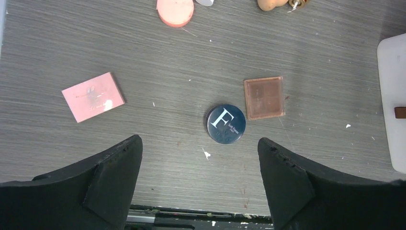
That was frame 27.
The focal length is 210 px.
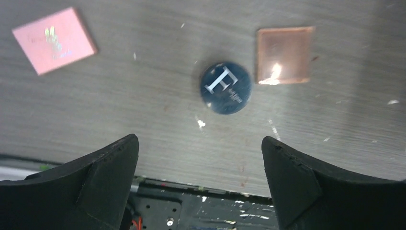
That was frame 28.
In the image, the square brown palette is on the right.
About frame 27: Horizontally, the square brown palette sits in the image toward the right.
